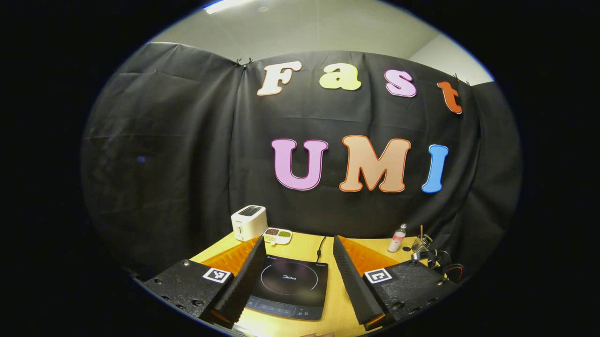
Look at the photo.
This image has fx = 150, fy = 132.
I'd like to know how much farther the surface at (242, 175) is than the surface at (338, 277) from where the camera is. I need it in cm. Answer: 45.2 cm
Taking 140 cm as the threshold, is the surface at (221, 137) beyond it from the camera? (Y/N) Answer: N
Which sits closer to the camera, the surface at (259, 168) or the surface at (345, 151), in this frame? Answer: the surface at (345, 151)
Give me the depth of the surface at (285, 68). I need it in cm. Answer: 75.8 cm
How distant is the surface at (259, 168) from the surface at (345, 151) (cm)? Answer: 49.3 cm
Work out how far the surface at (332, 175) is from the camera's viewpoint. I need it in cm. Answer: 75.7 cm
